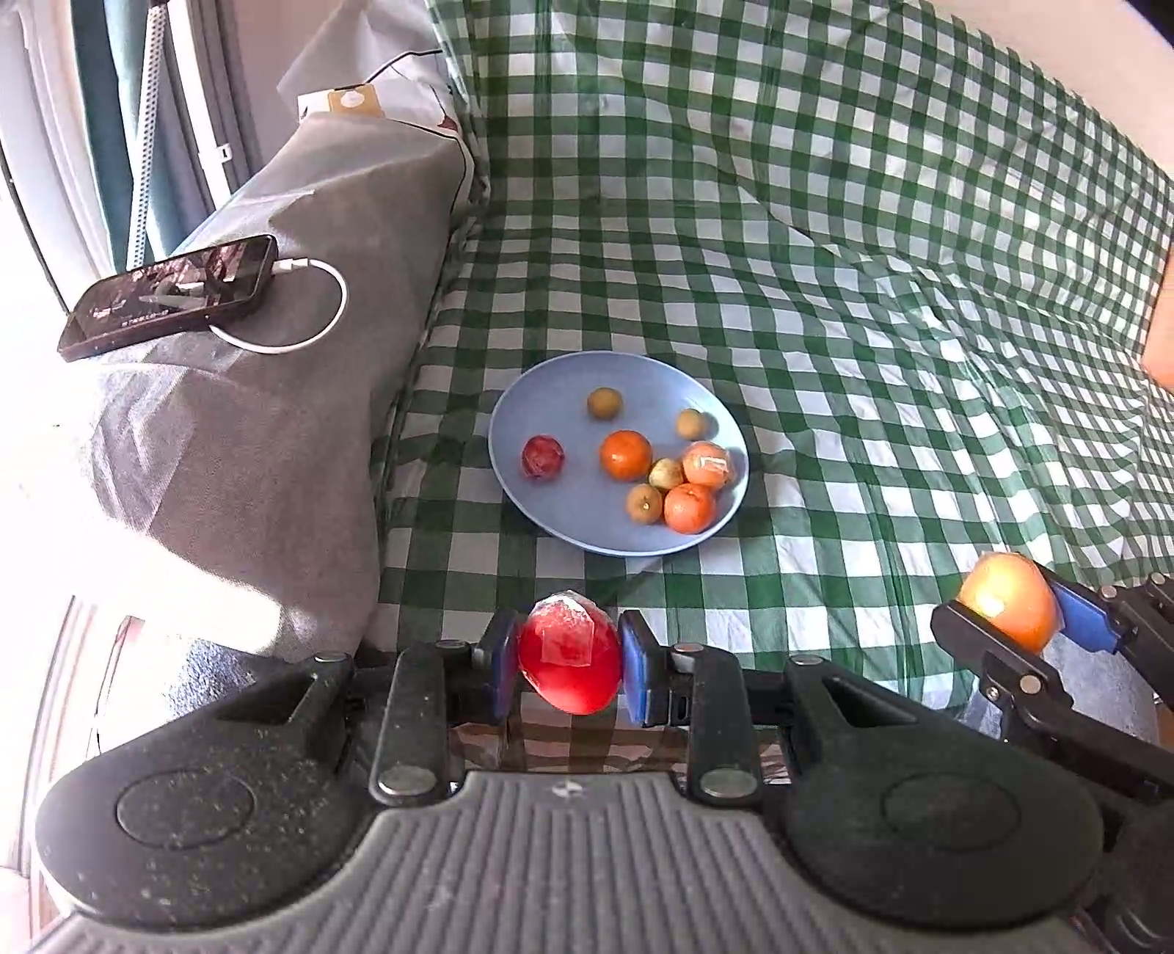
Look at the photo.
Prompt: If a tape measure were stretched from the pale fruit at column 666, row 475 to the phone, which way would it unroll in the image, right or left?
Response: left

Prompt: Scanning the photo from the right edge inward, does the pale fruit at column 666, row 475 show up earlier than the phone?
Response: yes

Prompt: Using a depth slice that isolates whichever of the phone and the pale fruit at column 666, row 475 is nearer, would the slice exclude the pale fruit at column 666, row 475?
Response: yes

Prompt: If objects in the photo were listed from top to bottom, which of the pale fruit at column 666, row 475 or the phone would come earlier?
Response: the phone

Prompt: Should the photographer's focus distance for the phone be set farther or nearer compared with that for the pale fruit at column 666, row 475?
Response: nearer

